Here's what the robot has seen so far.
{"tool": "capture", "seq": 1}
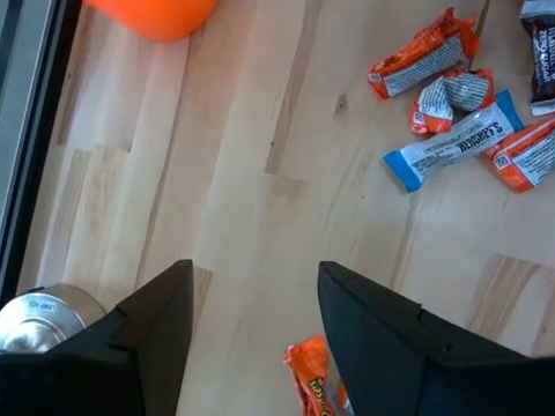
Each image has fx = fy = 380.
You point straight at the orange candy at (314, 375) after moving fifty-nine millimetres right and one hundred fifty-nine millimetres down.
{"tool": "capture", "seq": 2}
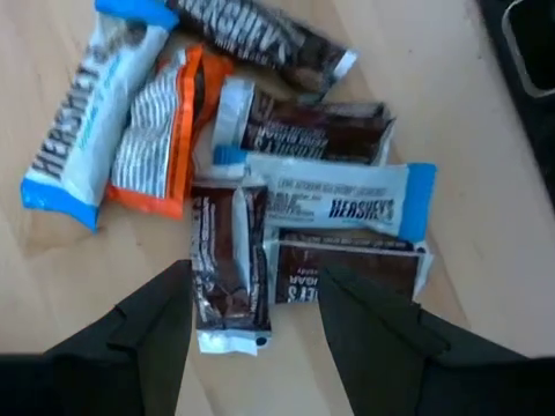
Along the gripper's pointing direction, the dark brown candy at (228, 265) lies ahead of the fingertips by thirty millimetres.
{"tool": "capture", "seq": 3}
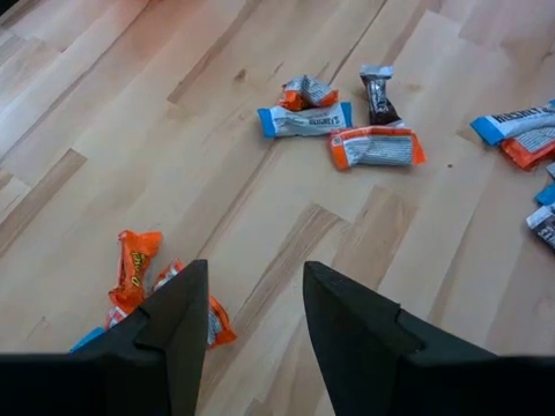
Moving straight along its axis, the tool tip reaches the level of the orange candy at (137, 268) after one hundred sixty-four millimetres.
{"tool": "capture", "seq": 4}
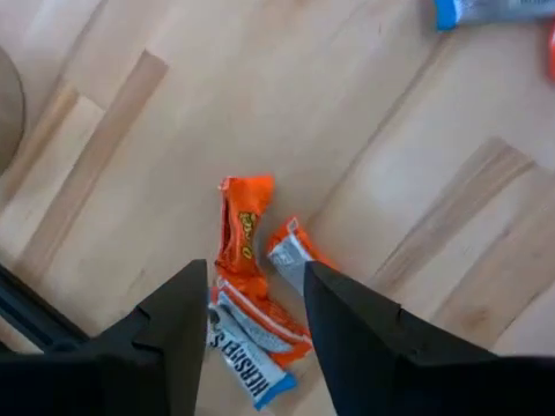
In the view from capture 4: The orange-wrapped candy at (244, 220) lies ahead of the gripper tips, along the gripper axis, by one hundred twenty-three millimetres.
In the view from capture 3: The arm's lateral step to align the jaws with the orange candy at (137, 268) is seventy-eight millimetres left.
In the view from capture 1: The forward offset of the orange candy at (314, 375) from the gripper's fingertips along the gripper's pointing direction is one hundred twenty-eight millimetres.
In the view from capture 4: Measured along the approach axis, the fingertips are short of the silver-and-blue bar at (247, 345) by one hundred nine millimetres.
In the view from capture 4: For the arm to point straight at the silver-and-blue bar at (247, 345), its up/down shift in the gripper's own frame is one hundred sixteen millimetres down.
